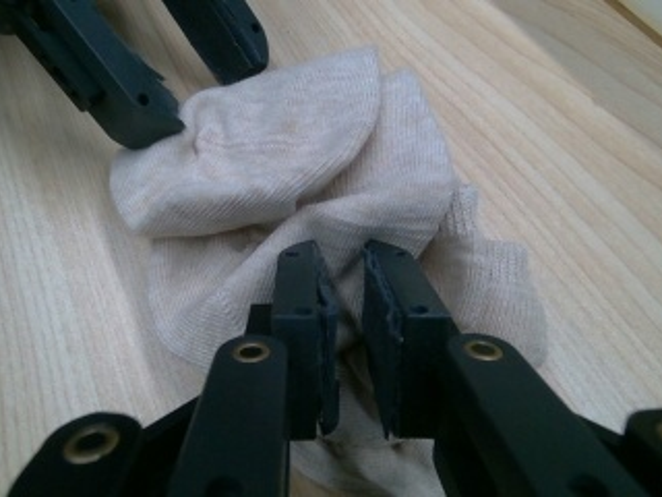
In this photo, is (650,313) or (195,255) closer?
(195,255)

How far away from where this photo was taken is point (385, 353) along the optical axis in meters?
0.077

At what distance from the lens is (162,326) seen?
10.3 centimetres

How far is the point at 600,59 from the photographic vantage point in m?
0.171

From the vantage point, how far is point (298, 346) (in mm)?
70

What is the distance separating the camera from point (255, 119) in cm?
10.2

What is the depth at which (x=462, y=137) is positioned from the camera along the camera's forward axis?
0.150 metres

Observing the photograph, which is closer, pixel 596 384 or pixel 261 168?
pixel 261 168

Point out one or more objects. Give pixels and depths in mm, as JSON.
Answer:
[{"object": "sock", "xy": [280, 177], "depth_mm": 93}]

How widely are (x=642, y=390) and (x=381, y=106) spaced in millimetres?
96

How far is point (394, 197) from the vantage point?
9.0cm

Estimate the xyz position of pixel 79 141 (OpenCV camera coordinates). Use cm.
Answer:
(-8.1, -3.4, 13.9)

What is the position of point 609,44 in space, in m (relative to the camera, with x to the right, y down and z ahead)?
(0.104, -0.077, 0.174)

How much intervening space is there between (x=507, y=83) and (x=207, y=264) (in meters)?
0.125

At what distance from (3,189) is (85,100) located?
4.5 cm

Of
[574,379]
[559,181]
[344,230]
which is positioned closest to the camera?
[344,230]

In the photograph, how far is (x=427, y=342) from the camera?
0.071 meters

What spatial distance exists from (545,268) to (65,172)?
146 mm
